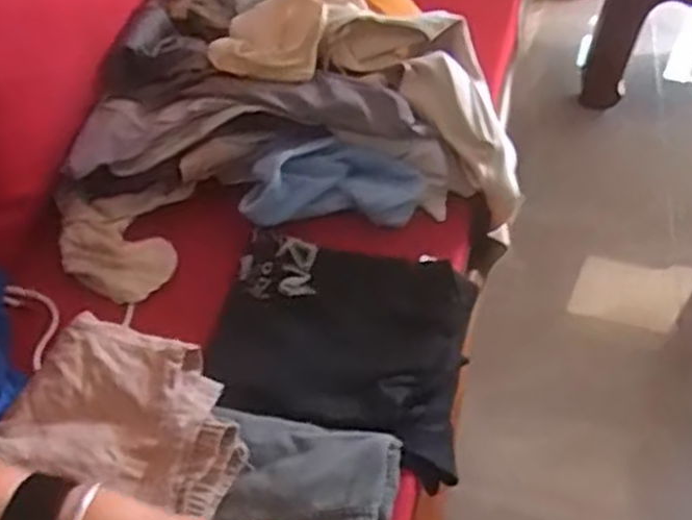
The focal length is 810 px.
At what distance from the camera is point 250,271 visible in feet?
2.536

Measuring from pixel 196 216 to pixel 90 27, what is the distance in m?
0.220

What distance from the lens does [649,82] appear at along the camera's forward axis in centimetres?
190.5

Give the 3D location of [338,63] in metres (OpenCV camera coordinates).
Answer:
(-0.008, -0.213, 0.863)

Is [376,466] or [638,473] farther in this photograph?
[638,473]

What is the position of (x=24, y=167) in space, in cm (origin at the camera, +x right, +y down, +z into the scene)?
(-28.3, -8.2, 70.4)

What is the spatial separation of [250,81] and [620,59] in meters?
1.140

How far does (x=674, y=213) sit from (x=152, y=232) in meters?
1.311

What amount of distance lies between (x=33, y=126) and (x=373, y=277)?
338 mm

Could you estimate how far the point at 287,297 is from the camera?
76.7 cm

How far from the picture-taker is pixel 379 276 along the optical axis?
2.588 feet

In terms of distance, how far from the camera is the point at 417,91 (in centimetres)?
85.1

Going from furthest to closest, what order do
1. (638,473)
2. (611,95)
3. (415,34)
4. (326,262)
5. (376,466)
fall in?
(611,95), (638,473), (415,34), (326,262), (376,466)

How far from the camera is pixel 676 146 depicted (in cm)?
182.9

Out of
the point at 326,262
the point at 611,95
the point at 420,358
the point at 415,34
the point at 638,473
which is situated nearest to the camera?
the point at 420,358

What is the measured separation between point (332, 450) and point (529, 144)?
1571 millimetres

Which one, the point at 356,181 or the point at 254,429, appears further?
the point at 356,181

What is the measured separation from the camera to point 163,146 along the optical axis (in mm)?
803

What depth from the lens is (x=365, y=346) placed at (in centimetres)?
73.5

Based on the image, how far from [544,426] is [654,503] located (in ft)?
0.617

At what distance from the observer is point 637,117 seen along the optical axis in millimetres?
1892

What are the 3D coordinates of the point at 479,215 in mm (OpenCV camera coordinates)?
(147, -50, 893)

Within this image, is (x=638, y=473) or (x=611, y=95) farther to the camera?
(x=611, y=95)
